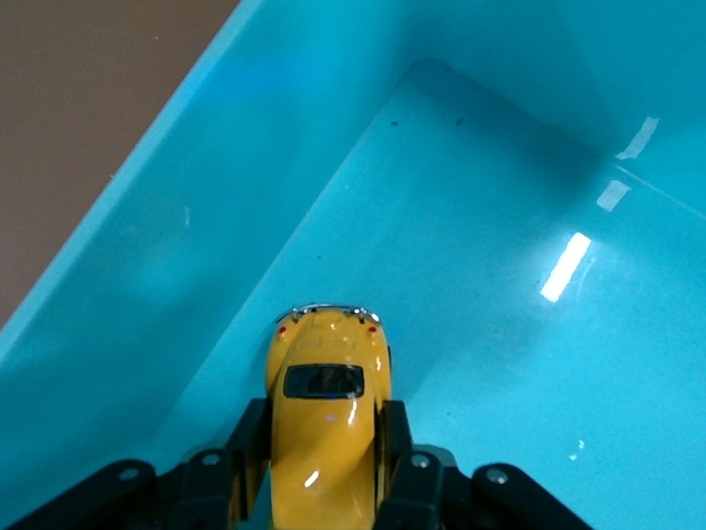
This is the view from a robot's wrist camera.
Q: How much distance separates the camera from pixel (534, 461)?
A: Around 17.3 cm.
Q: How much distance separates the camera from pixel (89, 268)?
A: Around 9.8 cm.
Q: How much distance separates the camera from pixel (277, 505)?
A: Around 13.7 cm.
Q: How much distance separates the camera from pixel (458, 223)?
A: Around 18.7 cm.
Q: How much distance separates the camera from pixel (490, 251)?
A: Around 18.5 cm.
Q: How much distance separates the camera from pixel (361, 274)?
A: Around 18.9 cm.
